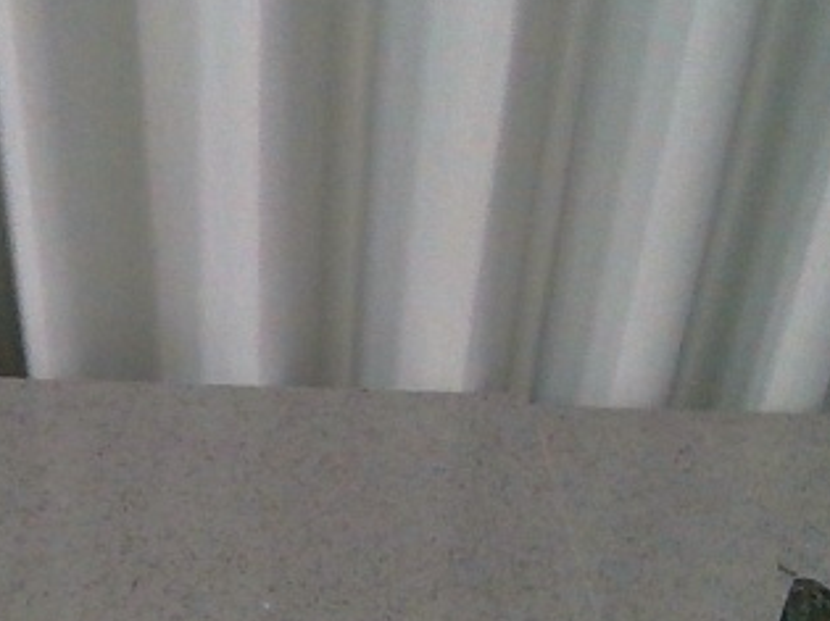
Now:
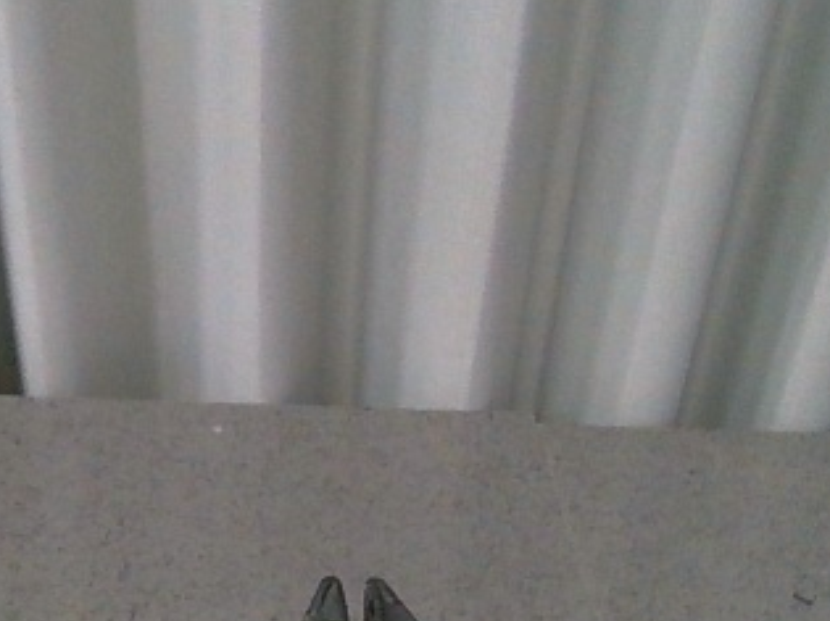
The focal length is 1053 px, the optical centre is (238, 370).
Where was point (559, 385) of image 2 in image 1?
[553, 368]
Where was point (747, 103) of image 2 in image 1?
[734, 89]
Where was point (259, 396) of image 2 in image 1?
[259, 377]
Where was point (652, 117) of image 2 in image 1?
[642, 102]
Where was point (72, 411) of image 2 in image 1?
[75, 393]
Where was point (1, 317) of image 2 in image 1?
[6, 301]
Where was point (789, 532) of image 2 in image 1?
[775, 508]
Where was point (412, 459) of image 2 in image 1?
[408, 438]
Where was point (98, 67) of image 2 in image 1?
[101, 55]
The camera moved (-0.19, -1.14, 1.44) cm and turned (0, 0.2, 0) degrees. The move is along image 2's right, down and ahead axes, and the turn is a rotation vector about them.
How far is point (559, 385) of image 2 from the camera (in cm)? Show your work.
In image 1: (553, 368)
Lens distortion: small
Without the rotation = (553, 368) rotated by (0, -0.2, 0) degrees = (549, 368)
Shift in y = 368 - 385 = -17 px
Pixels from centre = 368 - 370 = -2 px
Depth = (focal length * move down - pixels from centre * move ahead) / shift = (1053 * (-1.14) - (-2) * 1.44) / (-17) = (-1200.42 - (-2.88)) / (-17) = -1197.54 / (-17) = 70.4 cm
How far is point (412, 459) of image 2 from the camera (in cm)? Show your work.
In image 1: (408, 438)
Lens distortion: small
Without the rotation = (408, 438) rotated by (0, -0.2, 0) degrees = (404, 438)
Shift in y = 438 - 459 = -21 px
Pixels from centre = 438 - 370 = 68 px
Depth = (focal length * move down - pixels from centre * move ahead) / shift = (1053 * (-1.14) - 68 * 1.44) / (-21) = (-1200.42 - 97.92) / (-21) = -1298.34 / (-21) = 61.8 cm
